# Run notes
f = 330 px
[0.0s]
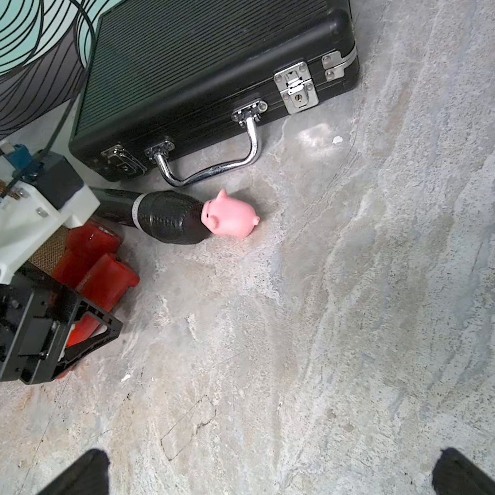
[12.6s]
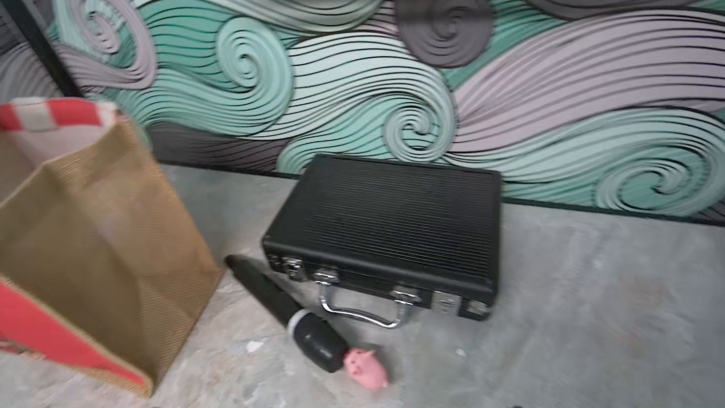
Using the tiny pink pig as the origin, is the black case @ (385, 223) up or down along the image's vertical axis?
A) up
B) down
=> A)
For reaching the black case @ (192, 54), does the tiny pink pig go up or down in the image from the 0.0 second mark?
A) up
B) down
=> A)
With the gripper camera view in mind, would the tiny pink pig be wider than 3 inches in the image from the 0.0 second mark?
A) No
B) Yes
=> A)
